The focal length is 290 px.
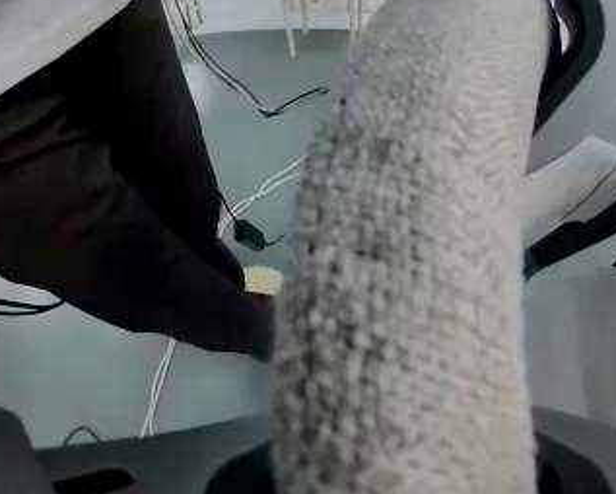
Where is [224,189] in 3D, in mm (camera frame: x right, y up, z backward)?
(-326, 217, -1175)

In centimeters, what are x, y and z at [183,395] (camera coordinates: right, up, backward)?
(-38.8, -42.7, -84.9)

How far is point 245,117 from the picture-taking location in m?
1.375

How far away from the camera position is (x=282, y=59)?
1.590 m

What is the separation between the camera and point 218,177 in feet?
3.978

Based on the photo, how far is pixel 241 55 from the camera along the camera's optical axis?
1.720 meters

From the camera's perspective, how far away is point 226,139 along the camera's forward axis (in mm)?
1325

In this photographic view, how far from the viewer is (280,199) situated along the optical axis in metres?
1.097

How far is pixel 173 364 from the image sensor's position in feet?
2.944

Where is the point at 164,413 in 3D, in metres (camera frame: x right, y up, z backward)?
(-0.455, -0.477, -0.833)

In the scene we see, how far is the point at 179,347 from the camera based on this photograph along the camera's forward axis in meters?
0.916

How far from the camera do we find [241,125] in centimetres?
135.3
